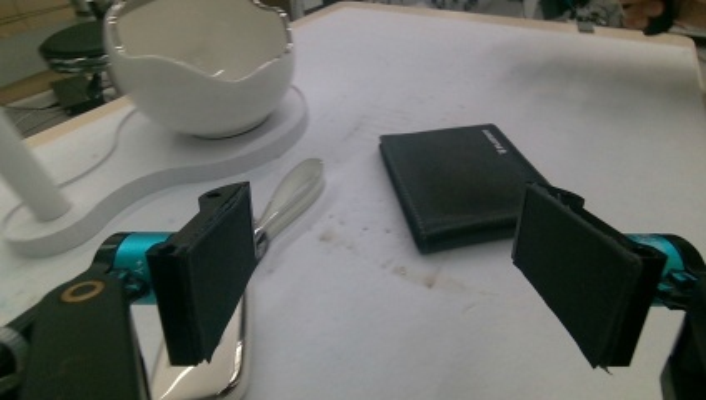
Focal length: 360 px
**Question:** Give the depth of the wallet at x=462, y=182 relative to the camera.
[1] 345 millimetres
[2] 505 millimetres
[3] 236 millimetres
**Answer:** 3

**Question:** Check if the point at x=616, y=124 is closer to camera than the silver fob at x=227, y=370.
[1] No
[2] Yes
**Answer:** 1

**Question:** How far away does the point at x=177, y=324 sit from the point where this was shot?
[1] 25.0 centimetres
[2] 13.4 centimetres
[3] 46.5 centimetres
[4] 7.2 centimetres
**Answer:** 4

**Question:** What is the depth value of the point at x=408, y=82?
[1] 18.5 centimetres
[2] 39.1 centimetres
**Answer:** 2

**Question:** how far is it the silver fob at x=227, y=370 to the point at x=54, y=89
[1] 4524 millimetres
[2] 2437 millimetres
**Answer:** 2

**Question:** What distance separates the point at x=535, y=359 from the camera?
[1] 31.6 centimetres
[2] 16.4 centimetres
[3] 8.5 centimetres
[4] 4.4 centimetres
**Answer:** 2

